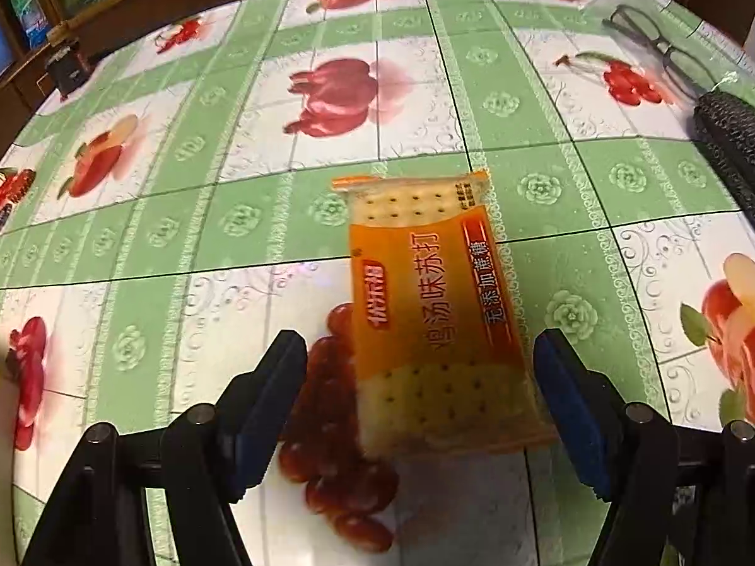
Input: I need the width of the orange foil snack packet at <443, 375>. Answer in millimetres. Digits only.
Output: 54
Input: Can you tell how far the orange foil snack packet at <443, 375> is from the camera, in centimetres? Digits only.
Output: 11.6
